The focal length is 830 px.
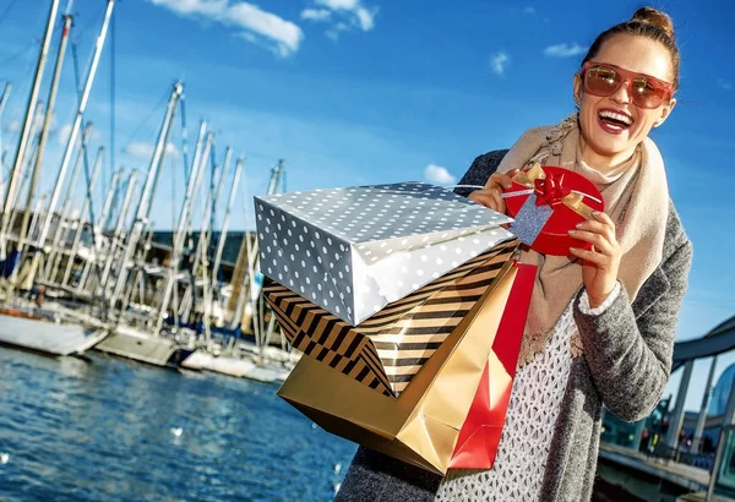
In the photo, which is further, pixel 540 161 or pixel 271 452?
pixel 271 452

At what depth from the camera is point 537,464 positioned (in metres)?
2.01

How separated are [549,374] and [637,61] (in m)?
0.78

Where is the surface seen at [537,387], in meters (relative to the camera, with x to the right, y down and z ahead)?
(0.42, 0.33, 2.03)

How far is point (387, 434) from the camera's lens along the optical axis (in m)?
1.58

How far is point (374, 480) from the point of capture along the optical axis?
1.98 metres

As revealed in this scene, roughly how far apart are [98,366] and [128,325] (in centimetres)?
771

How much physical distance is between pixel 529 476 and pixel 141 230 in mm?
41222

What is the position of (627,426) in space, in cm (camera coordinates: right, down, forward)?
(750, 507, 2392)

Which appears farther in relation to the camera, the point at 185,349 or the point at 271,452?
the point at 185,349

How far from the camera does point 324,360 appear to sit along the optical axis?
172 centimetres

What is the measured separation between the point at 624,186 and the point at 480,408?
63 cm

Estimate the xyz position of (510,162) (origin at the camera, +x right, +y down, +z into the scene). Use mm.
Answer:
(360, -224, 2096)

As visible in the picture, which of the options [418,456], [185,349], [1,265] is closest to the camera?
[418,456]

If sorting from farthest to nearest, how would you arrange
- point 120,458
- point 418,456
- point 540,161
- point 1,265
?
point 1,265 > point 120,458 > point 540,161 > point 418,456

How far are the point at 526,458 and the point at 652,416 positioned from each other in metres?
26.3

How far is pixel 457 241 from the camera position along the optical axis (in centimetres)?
158

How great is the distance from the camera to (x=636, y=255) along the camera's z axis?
1.89 meters

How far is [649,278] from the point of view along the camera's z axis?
2002 mm

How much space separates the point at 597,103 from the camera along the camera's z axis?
2.01 m

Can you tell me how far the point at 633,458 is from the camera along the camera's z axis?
20484 millimetres

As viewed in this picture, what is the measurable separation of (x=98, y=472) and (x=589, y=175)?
14509 millimetres

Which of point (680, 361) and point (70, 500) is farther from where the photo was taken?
point (680, 361)
